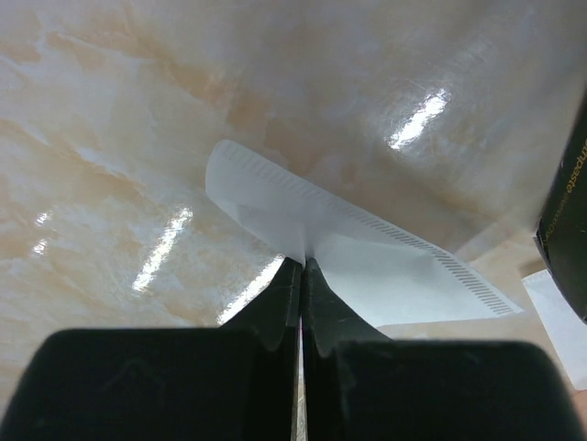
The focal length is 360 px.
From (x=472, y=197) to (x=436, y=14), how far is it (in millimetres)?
62

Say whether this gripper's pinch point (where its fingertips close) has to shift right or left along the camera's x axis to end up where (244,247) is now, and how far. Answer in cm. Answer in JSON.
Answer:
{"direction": "left", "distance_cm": 2.3}

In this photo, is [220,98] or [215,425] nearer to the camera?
[215,425]

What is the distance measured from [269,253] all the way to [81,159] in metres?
0.075

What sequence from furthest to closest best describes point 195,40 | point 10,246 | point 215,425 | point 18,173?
point 10,246 > point 18,173 > point 195,40 > point 215,425

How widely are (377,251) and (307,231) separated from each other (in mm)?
29

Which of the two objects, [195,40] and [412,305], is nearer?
[195,40]

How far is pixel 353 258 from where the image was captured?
0.144 m

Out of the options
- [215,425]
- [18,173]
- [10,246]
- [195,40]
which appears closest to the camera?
[215,425]

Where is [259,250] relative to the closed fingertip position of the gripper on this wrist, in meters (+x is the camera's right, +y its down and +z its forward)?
(-0.017, -0.007, -0.004)

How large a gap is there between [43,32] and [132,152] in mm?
39

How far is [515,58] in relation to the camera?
0.096 meters

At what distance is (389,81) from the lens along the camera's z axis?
0.101 meters

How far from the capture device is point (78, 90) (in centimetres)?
10.6

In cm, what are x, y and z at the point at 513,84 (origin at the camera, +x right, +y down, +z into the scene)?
(6.1, -3.9, 10.0)

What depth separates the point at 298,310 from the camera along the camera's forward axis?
0.095 metres

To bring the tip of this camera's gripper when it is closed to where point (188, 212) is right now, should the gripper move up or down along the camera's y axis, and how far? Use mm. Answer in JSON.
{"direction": "up", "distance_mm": 22}

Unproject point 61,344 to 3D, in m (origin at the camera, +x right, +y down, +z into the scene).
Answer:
(-0.022, 0.012, 0.034)

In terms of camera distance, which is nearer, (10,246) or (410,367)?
(410,367)

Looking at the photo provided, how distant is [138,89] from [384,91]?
0.236ft

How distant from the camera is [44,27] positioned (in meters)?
0.095

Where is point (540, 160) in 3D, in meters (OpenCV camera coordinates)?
(0.079, -0.020, 0.115)

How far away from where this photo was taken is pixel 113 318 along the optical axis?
18.0cm

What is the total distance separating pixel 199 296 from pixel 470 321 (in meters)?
0.130

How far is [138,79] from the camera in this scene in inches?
4.06

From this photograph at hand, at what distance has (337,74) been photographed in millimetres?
100

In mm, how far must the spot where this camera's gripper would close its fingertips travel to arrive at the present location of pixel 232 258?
29
